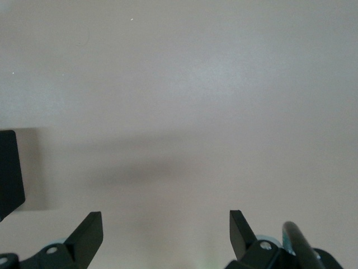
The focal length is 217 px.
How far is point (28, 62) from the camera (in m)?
0.590
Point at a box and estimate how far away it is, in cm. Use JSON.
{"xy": [10, 174], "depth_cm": 58.2}
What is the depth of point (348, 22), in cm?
56.1
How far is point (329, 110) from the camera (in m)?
0.596
